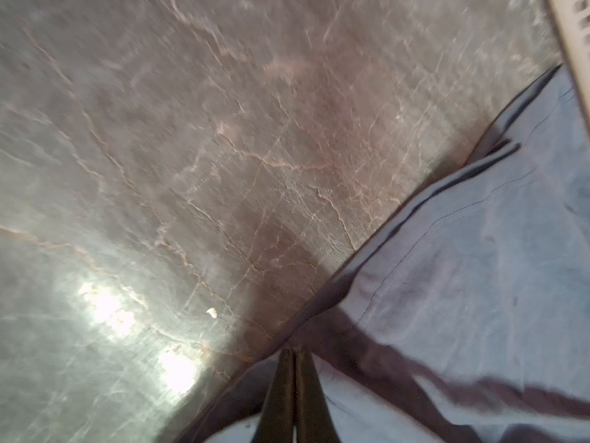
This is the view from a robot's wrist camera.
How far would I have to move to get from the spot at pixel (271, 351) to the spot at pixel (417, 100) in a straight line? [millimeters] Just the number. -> 167
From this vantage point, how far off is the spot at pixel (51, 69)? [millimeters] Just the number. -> 105
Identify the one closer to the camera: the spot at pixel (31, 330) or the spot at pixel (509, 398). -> spot at pixel (31, 330)
